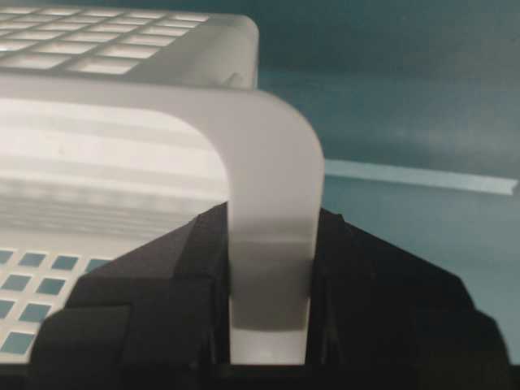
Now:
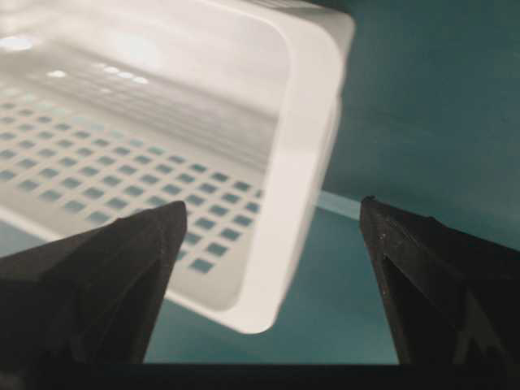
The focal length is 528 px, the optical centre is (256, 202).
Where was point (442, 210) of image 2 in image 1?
[353, 144]
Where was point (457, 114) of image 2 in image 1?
[354, 66]
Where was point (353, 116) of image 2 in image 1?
[272, 83]
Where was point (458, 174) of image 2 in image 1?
[361, 113]
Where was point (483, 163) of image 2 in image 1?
[378, 101]
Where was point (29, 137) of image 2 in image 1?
out of view
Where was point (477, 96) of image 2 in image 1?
[366, 50]
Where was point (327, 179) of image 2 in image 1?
hidden
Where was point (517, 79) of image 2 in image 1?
[392, 33]
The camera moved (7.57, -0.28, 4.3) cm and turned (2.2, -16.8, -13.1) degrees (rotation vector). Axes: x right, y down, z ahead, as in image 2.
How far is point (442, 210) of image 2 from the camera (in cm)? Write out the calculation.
Same point in image 1: (353, 144)
Lens distortion: small
Corrected for the turn = (353, 144) rotated by (-2.2, 16.8, 13.1) degrees = (535, 204)
Disparity in x = 535 - 442 = 93 px
Pixels from centre = 535 - 256 = 279 px
Depth = (focal length * move right - pixels from centre * move ahead) / disparity = (528 * 7.57 - 279 * 4.3) / 93 = (3996.96 - 1199.7) / 93 = 2797.26 / 93 = 30.1 cm
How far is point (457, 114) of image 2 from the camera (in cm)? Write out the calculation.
Same point in image 1: (354, 66)
Lens distortion: small
Corrected for the turn = (354, 66) rotated by (-2.2, 16.8, 13.1) degrees = (556, 120)
Disparity in x = 556 - 457 = 99 px
Pixels from centre = 556 - 256 = 300 px
Depth = (focal length * move right - pixels from centre * move ahead) / disparity = (528 * 7.57 - 300 * 4.3) / 99 = (3996.96 - 1290) / 99 = 2706.96 / 99 = 27.3 cm
